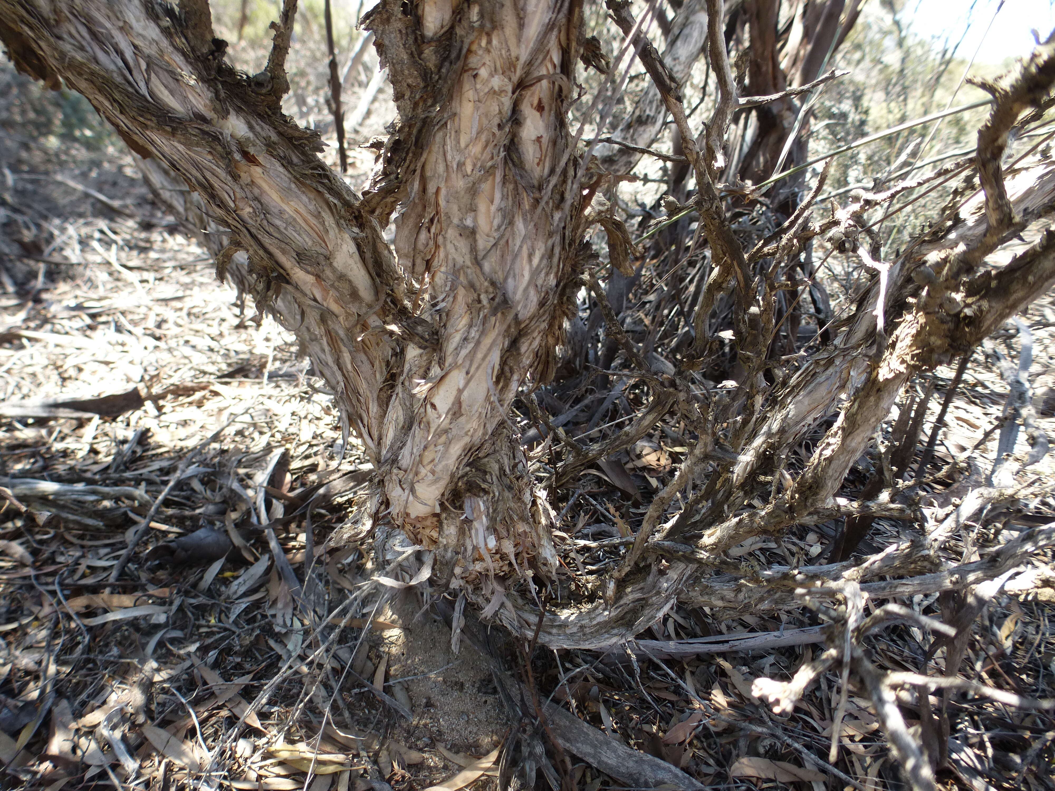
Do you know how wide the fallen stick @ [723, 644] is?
Around 18 mm
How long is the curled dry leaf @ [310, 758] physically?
Around 96 mm
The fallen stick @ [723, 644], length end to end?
Around 218 mm
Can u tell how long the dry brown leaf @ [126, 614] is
Around 104 mm
